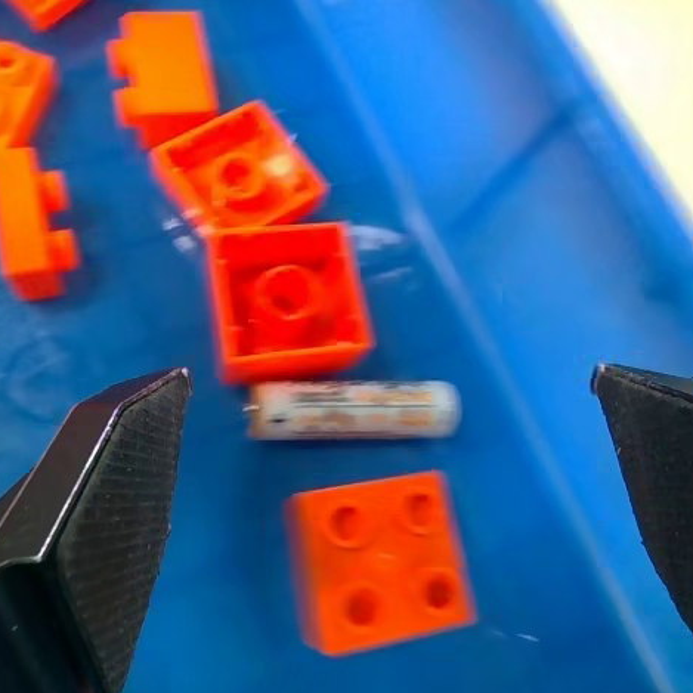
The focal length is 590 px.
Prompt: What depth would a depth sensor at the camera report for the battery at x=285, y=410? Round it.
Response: I'd say 13 cm.

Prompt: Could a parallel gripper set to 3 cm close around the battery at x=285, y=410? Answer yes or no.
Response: Yes.

